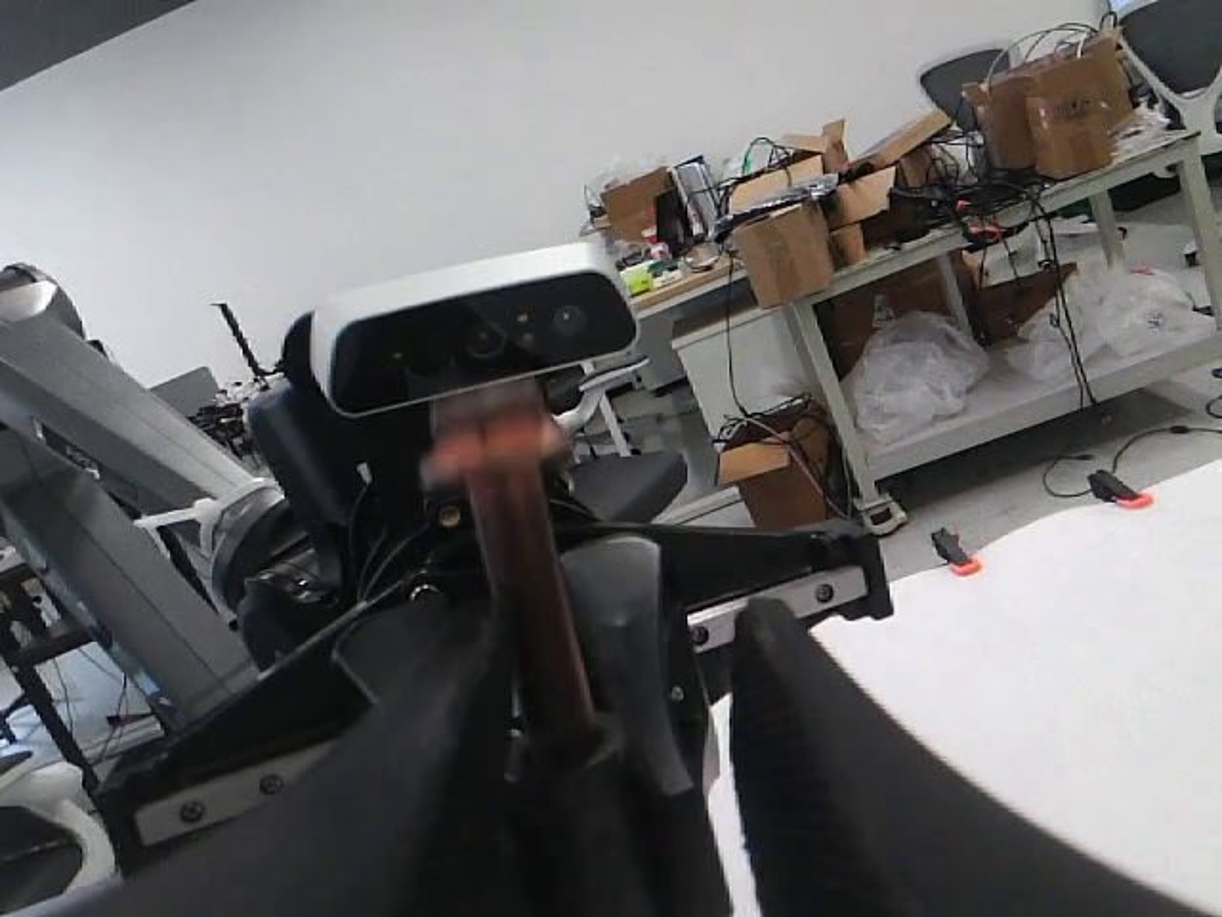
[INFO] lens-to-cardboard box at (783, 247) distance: 2.0 meters.
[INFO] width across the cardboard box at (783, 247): 0.2 meters.
